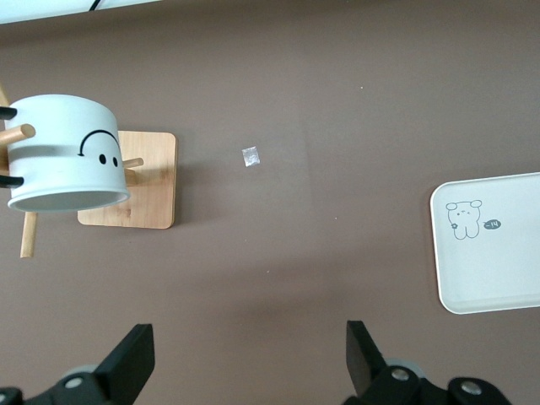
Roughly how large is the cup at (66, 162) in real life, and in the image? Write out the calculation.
Real span ≈ 11.0 cm
Edges: (64, 94), (69, 211)
Apparent span = √((69 − 64)² + (211 − 94)²) = 117 px
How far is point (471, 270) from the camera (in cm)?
53.8
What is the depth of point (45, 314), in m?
0.56
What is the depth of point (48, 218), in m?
0.56
